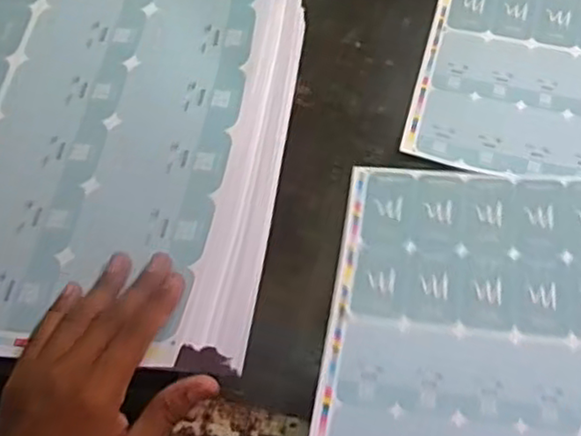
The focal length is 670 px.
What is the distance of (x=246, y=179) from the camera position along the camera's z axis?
0.520 metres

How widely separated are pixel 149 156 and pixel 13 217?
103 millimetres

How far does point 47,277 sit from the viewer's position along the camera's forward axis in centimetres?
47.7

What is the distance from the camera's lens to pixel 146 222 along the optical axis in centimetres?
47.9

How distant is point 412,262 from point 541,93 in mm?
273

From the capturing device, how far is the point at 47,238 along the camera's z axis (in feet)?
1.615

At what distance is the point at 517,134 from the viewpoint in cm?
75.4

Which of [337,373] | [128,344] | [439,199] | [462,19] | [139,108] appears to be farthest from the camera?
[462,19]

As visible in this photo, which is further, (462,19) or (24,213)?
(462,19)

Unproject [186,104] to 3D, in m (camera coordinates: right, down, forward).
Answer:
(-0.076, -0.085, 0.521)

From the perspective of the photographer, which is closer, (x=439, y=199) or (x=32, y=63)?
(x=32, y=63)

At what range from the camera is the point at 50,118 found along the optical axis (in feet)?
1.760

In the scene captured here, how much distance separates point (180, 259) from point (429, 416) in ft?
0.878

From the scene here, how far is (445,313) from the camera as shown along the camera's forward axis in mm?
648

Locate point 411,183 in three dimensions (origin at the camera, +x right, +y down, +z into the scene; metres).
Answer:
(0.137, -0.038, 0.743)

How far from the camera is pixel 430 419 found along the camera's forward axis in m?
0.569

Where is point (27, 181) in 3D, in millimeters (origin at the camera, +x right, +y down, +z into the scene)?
(-187, -26, 517)

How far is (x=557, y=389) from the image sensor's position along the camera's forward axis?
0.584 meters

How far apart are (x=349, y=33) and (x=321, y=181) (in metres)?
0.220

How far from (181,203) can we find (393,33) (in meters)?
0.475

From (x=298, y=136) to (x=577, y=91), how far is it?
1.109 ft

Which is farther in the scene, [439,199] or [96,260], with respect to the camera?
[439,199]

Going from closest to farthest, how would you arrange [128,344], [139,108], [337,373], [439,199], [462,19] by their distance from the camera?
[128,344]
[139,108]
[337,373]
[439,199]
[462,19]
